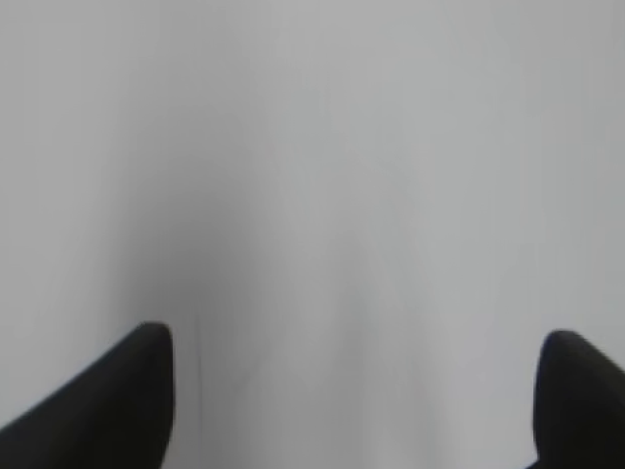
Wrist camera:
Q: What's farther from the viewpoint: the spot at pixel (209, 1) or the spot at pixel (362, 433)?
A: the spot at pixel (209, 1)
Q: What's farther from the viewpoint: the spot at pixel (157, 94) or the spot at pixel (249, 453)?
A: the spot at pixel (157, 94)
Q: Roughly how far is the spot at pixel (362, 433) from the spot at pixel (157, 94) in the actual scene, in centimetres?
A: 22.6 centimetres
